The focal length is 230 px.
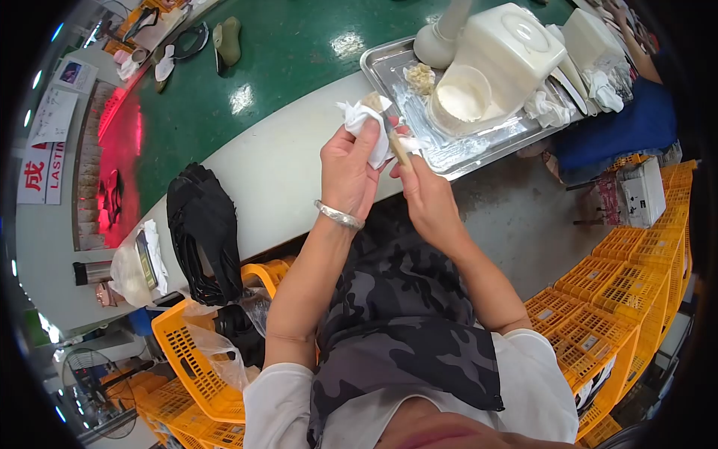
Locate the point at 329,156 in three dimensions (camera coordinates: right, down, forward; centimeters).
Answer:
(-3.1, -7.1, 23.4)

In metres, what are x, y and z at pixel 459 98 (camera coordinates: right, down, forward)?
(0.162, -0.200, 0.305)

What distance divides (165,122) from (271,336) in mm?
760

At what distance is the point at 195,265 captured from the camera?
0.37 meters

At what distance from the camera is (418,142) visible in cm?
25.4

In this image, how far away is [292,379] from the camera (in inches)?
8.20

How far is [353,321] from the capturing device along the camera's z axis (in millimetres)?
379

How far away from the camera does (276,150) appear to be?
15.46 inches

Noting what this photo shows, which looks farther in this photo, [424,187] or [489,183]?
[489,183]

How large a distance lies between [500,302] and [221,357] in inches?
40.78

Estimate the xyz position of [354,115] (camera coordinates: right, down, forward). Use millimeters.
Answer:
(-5, -110, 216)

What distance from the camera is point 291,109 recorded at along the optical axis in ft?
1.26

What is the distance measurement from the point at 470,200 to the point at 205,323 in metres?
1.39

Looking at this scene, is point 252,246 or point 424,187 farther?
point 252,246

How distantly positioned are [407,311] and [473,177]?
96.7cm

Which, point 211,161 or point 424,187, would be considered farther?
point 211,161

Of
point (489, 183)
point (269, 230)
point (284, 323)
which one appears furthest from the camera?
point (489, 183)

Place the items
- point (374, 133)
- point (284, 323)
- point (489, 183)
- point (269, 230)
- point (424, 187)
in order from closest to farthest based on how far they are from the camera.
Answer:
1. point (374, 133)
2. point (424, 187)
3. point (284, 323)
4. point (269, 230)
5. point (489, 183)

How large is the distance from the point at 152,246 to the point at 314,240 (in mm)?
547

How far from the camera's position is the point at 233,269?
1.251ft

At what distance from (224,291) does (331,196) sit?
305mm

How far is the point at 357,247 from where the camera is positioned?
51.1 cm

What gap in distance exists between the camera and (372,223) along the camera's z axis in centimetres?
51.4
